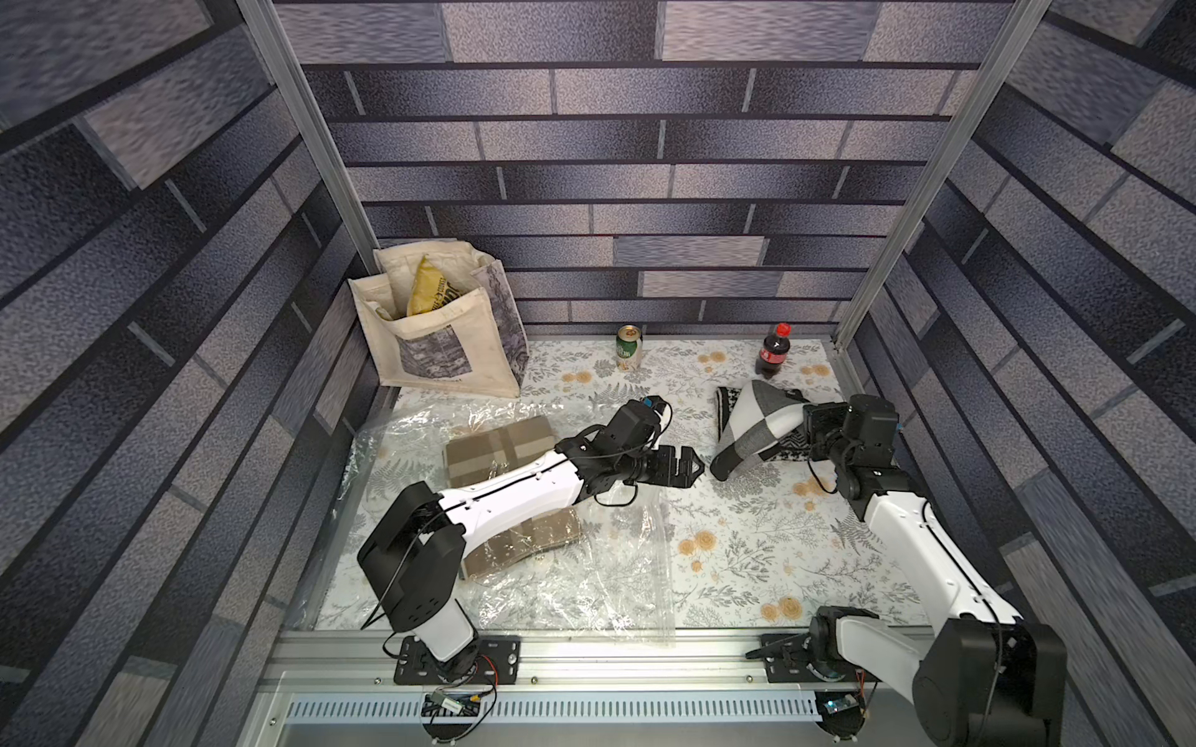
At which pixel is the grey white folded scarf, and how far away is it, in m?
(765, 416), 0.894 m
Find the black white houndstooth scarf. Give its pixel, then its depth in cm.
(792, 451), 98.5 cm
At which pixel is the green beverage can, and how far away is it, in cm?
(629, 338), 108.5 cm
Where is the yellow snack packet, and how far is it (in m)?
(431, 291), 0.996 m
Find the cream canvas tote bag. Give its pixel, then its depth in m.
(477, 344), 1.011 m
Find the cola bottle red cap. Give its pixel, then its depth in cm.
(772, 357), 107.7 cm
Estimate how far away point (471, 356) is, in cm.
103.2
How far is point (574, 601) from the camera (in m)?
0.80
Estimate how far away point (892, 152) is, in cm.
89.8
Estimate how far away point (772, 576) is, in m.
0.84
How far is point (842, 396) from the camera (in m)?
1.12
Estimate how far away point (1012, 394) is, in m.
0.75
